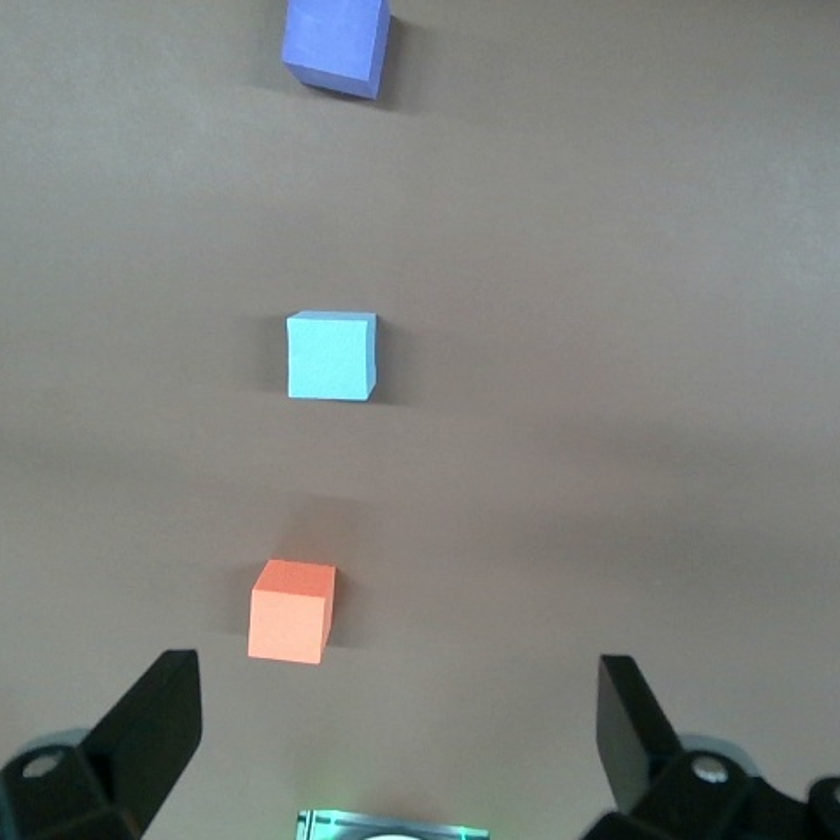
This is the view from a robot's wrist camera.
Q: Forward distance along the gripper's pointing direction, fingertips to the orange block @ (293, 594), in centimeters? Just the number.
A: 37.9
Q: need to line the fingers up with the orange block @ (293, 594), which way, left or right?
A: left
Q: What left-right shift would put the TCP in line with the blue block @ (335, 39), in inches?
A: left 2.5
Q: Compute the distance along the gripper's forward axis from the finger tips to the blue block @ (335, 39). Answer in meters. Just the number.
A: 0.316
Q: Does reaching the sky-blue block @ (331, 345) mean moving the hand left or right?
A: left
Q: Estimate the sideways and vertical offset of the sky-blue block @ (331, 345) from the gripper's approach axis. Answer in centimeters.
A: left 7.2 and up 7.7
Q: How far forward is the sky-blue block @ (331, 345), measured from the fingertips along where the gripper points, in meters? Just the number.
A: 0.341
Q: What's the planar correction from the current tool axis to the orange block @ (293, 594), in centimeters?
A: left 11.5 and down 12.5
